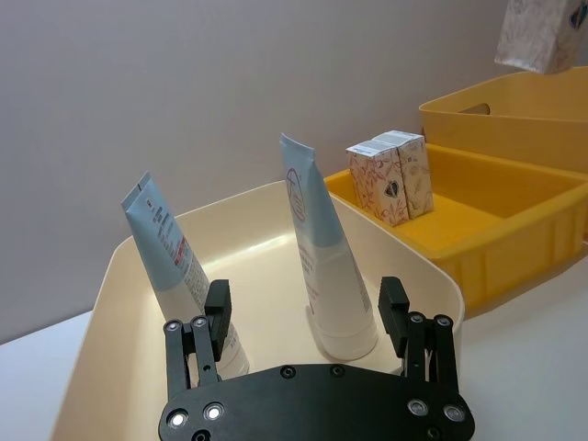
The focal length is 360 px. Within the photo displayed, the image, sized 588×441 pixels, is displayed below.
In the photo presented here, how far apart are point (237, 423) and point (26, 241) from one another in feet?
1.43

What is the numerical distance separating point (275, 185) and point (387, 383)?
1.263 feet

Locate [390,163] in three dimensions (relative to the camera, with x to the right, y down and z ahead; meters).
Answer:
(0.113, -0.069, 0.418)

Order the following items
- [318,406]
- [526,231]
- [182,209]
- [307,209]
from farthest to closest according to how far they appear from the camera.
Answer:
[182,209], [526,231], [307,209], [318,406]

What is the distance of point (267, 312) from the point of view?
1.216 feet

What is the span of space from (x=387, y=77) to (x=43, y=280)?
0.52m

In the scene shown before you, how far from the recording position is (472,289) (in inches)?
11.40

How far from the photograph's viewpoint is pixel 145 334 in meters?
0.38

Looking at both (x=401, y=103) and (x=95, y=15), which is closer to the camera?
(x=95, y=15)

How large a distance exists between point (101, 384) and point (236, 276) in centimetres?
20.8

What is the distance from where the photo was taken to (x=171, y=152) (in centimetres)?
44.0

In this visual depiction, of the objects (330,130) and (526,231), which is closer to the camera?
(526,231)

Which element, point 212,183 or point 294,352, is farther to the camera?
point 212,183

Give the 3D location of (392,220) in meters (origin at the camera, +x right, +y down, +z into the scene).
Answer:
(0.123, -0.003, 0.445)

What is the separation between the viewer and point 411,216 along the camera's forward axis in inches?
17.84

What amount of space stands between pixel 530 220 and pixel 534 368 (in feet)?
0.35

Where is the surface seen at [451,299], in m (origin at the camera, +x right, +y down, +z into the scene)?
(0.096, 0.047, 0.219)

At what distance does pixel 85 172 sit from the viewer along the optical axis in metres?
0.42

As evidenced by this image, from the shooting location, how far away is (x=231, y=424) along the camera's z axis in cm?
10.7

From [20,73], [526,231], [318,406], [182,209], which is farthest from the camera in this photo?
[182,209]

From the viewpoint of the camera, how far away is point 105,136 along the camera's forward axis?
1.352 ft

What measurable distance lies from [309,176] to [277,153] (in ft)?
0.92

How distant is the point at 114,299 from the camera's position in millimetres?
356
